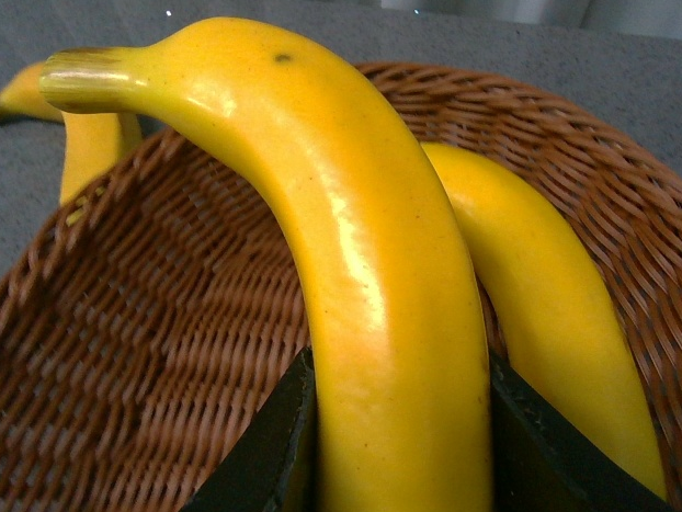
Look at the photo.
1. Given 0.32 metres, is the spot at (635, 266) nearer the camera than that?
Yes
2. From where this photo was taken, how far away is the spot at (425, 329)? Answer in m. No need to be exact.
It's roughly 0.08 metres from the lens.
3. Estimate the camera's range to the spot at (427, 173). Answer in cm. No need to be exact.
9 centimetres.
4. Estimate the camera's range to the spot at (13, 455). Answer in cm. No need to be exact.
The camera is 15 centimetres from the spot at (13, 455).
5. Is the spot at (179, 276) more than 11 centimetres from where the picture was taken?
Yes
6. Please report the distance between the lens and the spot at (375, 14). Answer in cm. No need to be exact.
Depth: 38 centimetres.
